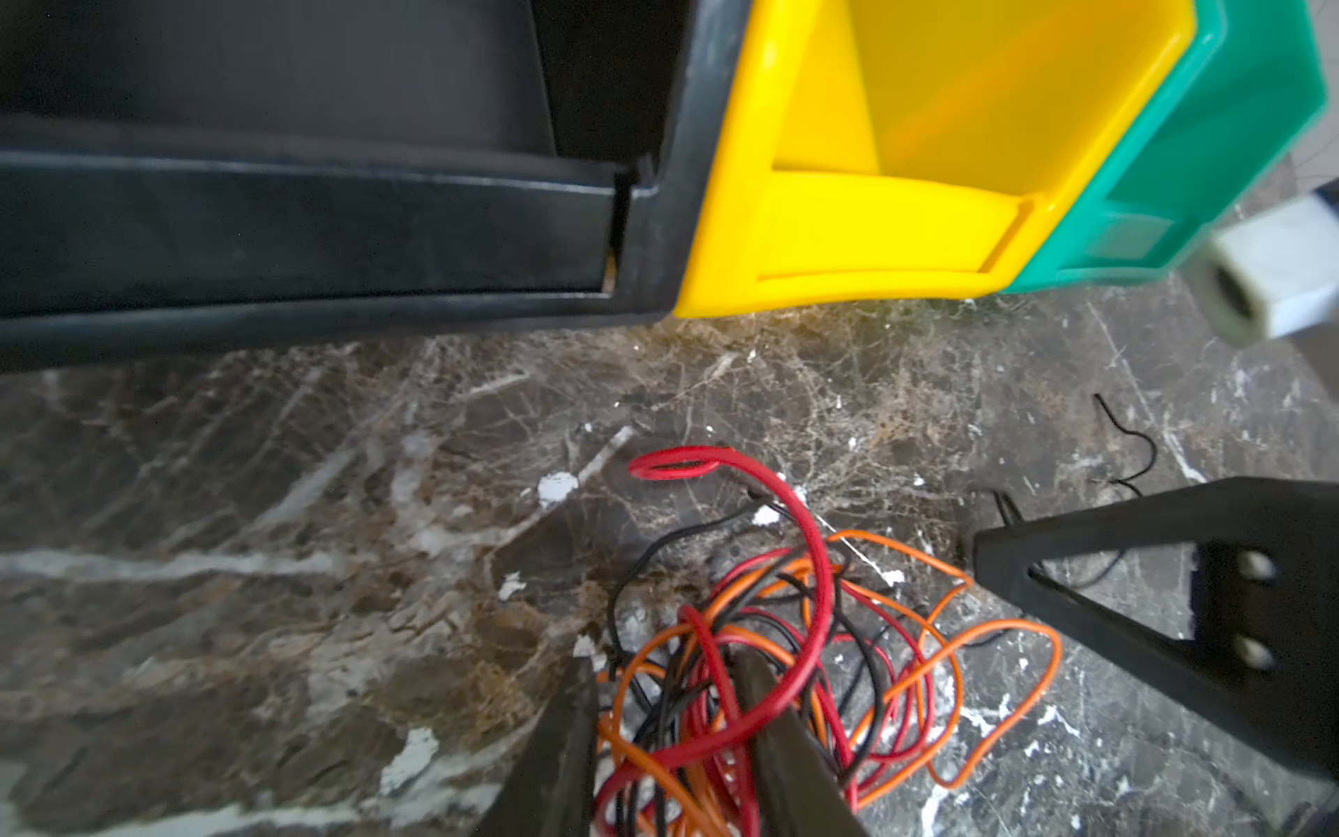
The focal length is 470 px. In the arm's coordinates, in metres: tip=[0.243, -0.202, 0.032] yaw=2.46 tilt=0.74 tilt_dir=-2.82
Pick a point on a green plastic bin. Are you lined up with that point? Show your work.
Green plastic bin: at (1113, 248)
Spot straight below the gripper: (659, 689)
Gap right in the image ≈ 0.171 m
Gap up in the image ≈ 0.116 m
Image right, in the arm's axes = (cos(yaw), sin(yaw)) = (cos(2.46), sin(2.46)) = (-0.777, 0.630)
Image up, in the arm's axes = (-sin(yaw), cos(yaw)) = (-0.630, -0.777)
Move = gap right × image right + gap up × image up = 0.171 × (-0.777, 0.630) + 0.116 × (-0.630, -0.777) = (-0.206, 0.018) m
Target = tip + move = (0.243, -0.202) + (-0.206, 0.018) = (0.037, -0.184) m
Length of the move = √((-0.206)² + 0.018²) = 0.207 m
Lined up (within 0.02 m)? 0.207 ≥ 0.02, so no
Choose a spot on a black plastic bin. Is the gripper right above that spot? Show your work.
Black plastic bin: at (276, 169)
Spot straight below the gripper: (659, 689)
Gap right in the image ≈ -0.063 m
Gap up in the image ≈ 0.075 m
Image right, in the arm's axes = (cos(yaw), sin(yaw)) = (cos(2.46), sin(2.46)) = (-0.777, 0.630)
Image up, in the arm's axes = (-sin(yaw), cos(yaw)) = (-0.630, -0.777)
Move = gap right × image right + gap up × image up = -0.063 × (-0.777, 0.630) + 0.075 × (-0.630, -0.777) = (0.002, -0.098) m
Target = tip + move = (0.243, -0.202) + (0.002, -0.098) = (0.245, -0.300) m
Length of the move = √(0.002² + (-0.098)²) = 0.098 m
Lined up (within 0.02 m)? 0.098 ≥ 0.02, so no
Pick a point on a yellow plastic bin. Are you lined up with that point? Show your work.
Yellow plastic bin: at (923, 126)
Spot straight below the gripper: (659, 689)
Gap right in the image ≈ 0.099 m
Gap up in the image ≈ 0.150 m
Image right, in the arm's axes = (cos(yaw), sin(yaw)) = (cos(2.46), sin(2.46)) = (-0.777, 0.630)
Image up, in the arm's axes = (-sin(yaw), cos(yaw)) = (-0.630, -0.777)
Move = gap right × image right + gap up × image up = 0.099 × (-0.777, 0.630) + 0.150 × (-0.630, -0.777) = (-0.171, -0.054) m
Target = tip + move = (0.243, -0.202) + (-0.171, -0.054) = (0.072, -0.256) m
Length of the move = √((-0.171)² + (-0.054)²) = 0.179 m
Lined up (within 0.02 m)? 0.179 ≥ 0.02, so no
